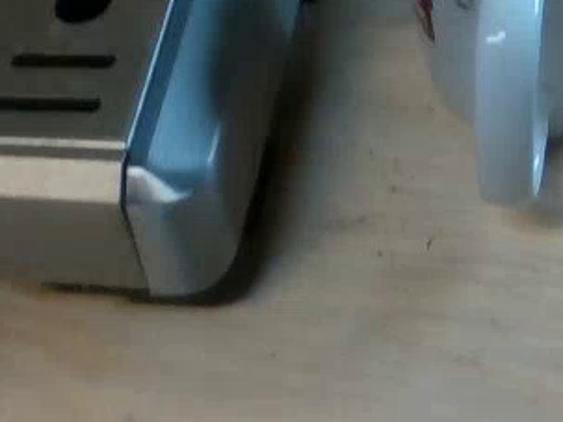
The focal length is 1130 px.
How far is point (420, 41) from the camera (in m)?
0.362
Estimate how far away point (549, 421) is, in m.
0.319
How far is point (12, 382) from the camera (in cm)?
36.3
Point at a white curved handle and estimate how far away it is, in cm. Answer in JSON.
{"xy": [511, 112], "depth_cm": 29.1}
